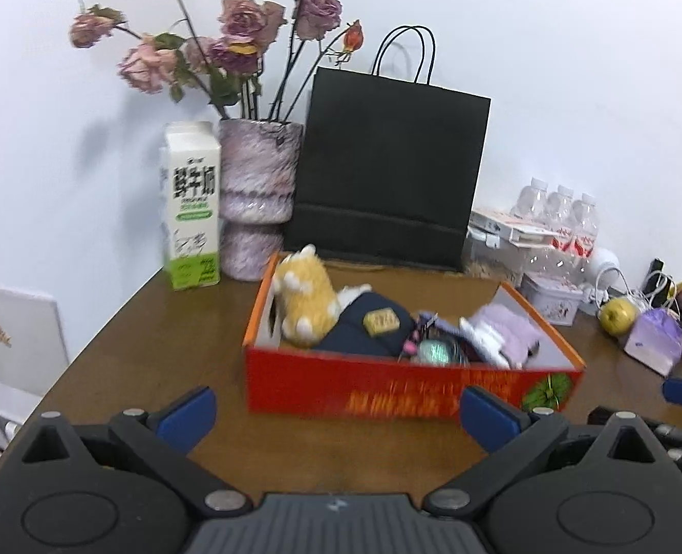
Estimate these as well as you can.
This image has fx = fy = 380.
the spot at x=491, y=220 distance from lens = 55.4 cm
the spot at x=412, y=104 depth estimate = 48.4 cm
the spot at x=513, y=84 z-depth = 56.2 cm
depth to the spot at x=358, y=414 = 31.8 cm
the spot at x=109, y=439 z-depth = 7.8 cm
the spot at x=120, y=222 camera depth = 64.2 cm
